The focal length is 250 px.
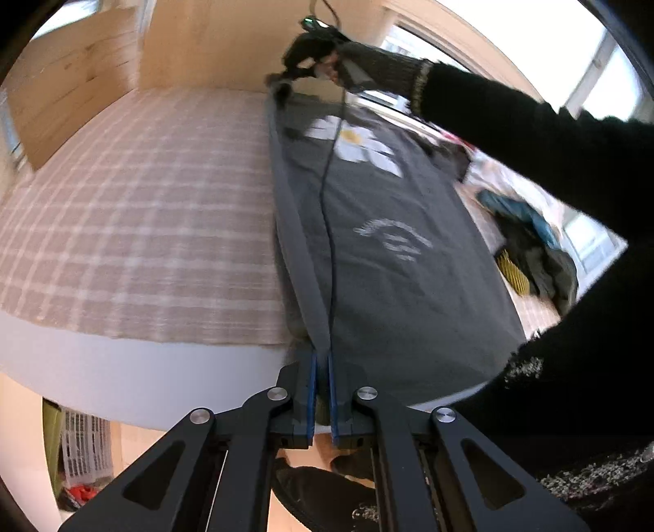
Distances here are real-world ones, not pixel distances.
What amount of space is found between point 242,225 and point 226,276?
63 millimetres

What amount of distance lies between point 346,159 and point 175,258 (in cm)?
28.6

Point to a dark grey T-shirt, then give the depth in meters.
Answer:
[388,246], 0.283 meters

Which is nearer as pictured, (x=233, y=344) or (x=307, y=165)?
(x=233, y=344)

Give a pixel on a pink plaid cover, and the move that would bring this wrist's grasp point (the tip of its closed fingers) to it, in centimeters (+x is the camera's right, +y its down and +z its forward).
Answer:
(143,213), offset (-19.3, -10.3, 8.2)

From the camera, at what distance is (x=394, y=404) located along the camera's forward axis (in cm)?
7.1

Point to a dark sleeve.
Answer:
(490, 118)

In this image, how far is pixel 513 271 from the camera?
350mm

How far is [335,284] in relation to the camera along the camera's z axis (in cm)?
23.8

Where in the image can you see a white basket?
[86,446]

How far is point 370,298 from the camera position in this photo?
9.44 inches

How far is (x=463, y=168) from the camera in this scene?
514mm

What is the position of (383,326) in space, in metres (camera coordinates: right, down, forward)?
(0.057, 0.047, 0.229)

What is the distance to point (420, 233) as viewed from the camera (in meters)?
0.321

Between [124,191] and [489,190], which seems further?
[489,190]

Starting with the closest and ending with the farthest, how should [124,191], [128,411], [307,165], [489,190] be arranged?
[128,411], [124,191], [307,165], [489,190]

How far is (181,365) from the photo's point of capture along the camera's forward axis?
163 mm

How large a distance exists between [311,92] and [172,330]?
573mm

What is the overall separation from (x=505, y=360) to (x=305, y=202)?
331 millimetres

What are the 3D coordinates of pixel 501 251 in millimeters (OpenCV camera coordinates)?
(319, -45, 364)

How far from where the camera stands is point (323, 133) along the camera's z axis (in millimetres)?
392
